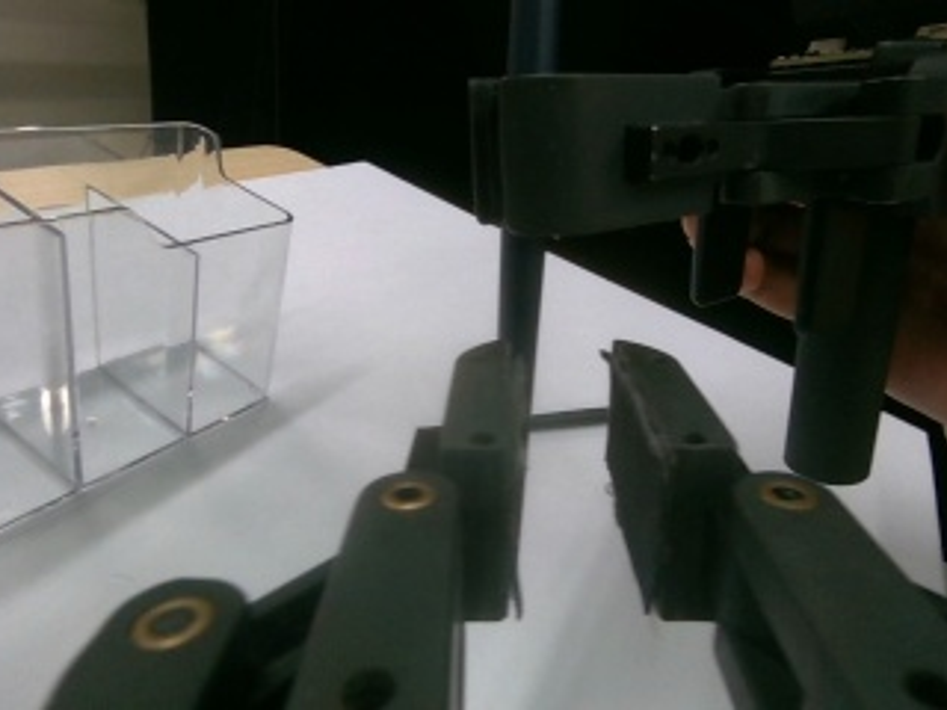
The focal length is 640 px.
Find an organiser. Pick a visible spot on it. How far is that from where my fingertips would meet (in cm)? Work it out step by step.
Where the fingertips would meet: pixel (555, 398), depth ≈ 11.4 cm
Organiser: pixel (78, 258), depth ≈ 17.0 cm
Forward = object depth - fingertip depth = 17.0 - 11.4 = 5.6 cm
Right of the fingertips ≈ -12.2 cm
Down from the fingertips ≈ -3.3 cm
Total distance = √(forward² + right² + down²) = √(5.6² + (-12.2)² + (-3.3)²) = 13.8 cm
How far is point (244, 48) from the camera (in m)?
1.144
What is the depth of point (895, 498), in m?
0.359
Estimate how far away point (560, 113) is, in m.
0.092
